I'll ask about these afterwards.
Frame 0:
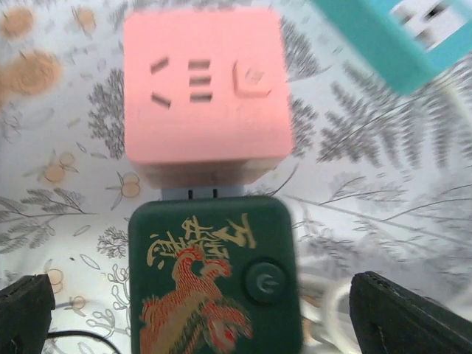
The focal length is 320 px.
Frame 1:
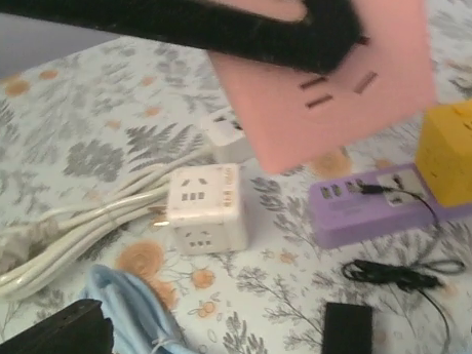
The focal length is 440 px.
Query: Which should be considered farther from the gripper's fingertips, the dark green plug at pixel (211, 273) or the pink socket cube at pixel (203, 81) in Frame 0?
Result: The pink socket cube.
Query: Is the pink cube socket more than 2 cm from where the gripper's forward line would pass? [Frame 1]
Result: Yes.
